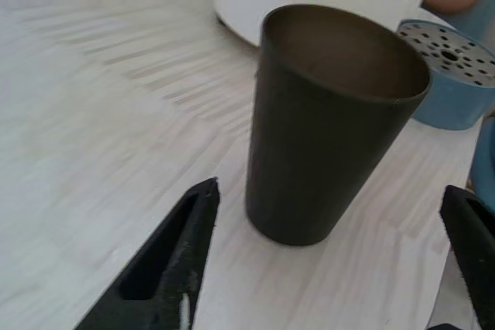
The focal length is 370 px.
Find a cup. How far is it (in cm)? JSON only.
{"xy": [325, 128], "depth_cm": 15.5}
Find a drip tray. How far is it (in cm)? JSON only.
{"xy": [453, 84], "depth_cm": 32.6}
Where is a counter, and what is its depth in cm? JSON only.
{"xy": [52, 140], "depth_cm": 24.6}
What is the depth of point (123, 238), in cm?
21.0
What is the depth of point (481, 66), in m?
0.363
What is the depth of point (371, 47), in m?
0.192
